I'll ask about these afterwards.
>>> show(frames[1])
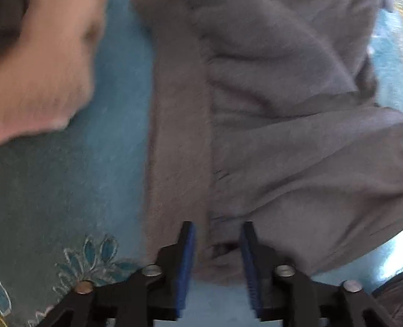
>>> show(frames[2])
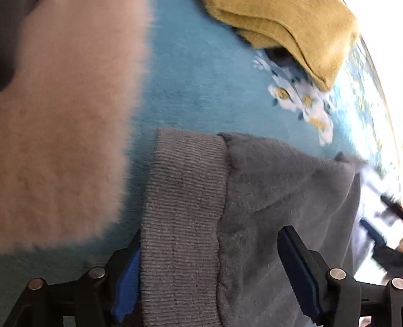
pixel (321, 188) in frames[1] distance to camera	7.1 inches
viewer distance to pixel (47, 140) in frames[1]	6.3 inches
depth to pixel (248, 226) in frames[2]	4.9 inches
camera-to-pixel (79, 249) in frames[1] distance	6.6 inches
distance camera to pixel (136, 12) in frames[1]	6.8 inches
